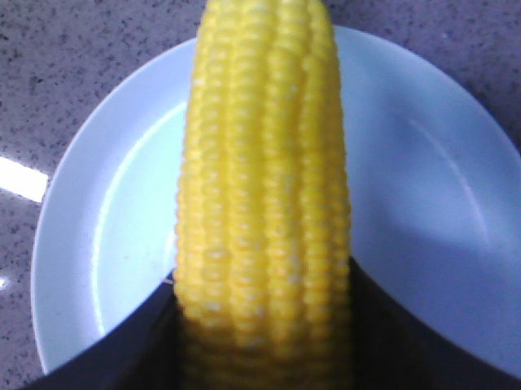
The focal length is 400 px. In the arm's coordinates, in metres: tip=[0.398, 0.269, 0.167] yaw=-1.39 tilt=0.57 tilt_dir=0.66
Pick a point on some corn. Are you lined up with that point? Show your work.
Corn: at (264, 187)
Going straight down, the gripper lands at: (296, 282)
Error right in the picture ≈ 0.008 m, ignoring height (the point only appears left of the landing spot because of the viewpoint)
Error up in the picture ≈ 0.028 m
Picture right, in the arm's axes = (cos(yaw), sin(yaw)) = (cos(-1.39), sin(-1.39)) = (0.180, -0.984)
Picture up, in the arm's axes = (-sin(yaw), cos(yaw)) = (0.984, 0.180)
Move = error right * picture right + error up * picture up = 0.008 * (0.180, -0.984) + 0.028 * (0.984, 0.180) = (0.029, -0.003) m
Target = tip + move = (0.398, 0.269) + (0.029, -0.003) = (0.427, 0.266) m
Distance to move = sqrt(0.029^2 + (-0.003)^2) = 0.029 m
Lined up (within 0.02 m)? 0.029 >= 0.02, so no
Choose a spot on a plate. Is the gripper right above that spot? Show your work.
Plate: at (431, 204)
Going straight down, the gripper lands at: (296, 282)
Error right in the picture ≈ 0.049 m
Error up in the picture ≈ 0.028 m
Picture right, in the arm's axes = (cos(yaw), sin(yaw)) = (cos(-1.39), sin(-1.39)) = (0.180, -0.984)
Picture up, in the arm's axes = (-sin(yaw), cos(yaw)) = (0.984, 0.180)
Move = error right * picture right + error up * picture up = 0.049 * (0.180, -0.984) + 0.028 * (0.984, 0.180) = (0.036, -0.043) m
Target = tip + move = (0.398, 0.269) + (0.036, -0.043) = (0.434, 0.226) m
Distance to move = sqrt(0.036^2 + (-0.043)^2) = 0.056 m
Lined up (within 0.02 m)? 0.056 >= 0.02, so no
